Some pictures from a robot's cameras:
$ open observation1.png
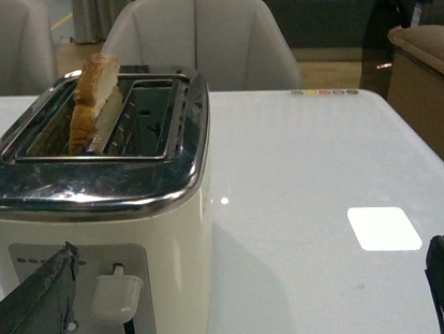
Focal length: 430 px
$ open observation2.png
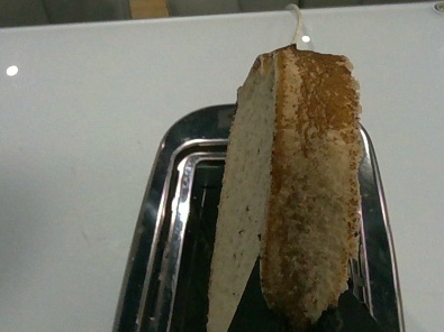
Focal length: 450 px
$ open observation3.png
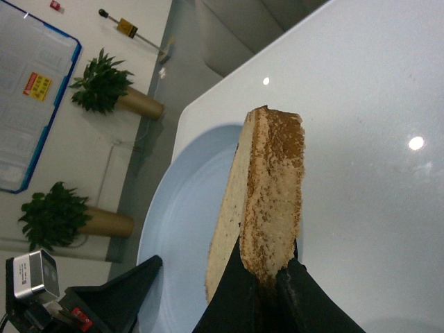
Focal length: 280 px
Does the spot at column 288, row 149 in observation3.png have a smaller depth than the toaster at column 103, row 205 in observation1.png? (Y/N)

Y

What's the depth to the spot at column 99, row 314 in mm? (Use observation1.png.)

231

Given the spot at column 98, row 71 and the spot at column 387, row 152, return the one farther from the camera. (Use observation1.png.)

spot at column 387, row 152

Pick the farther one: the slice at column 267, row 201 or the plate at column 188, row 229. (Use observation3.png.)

plate

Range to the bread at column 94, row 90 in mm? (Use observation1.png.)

313

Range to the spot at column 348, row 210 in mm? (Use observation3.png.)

396

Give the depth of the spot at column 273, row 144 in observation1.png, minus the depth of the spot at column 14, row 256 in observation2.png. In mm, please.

190

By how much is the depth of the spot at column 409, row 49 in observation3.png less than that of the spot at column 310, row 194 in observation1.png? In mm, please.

178

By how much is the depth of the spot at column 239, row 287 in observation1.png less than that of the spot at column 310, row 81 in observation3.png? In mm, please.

92

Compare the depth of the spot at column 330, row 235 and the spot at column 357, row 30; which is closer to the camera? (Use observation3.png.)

spot at column 330, row 235

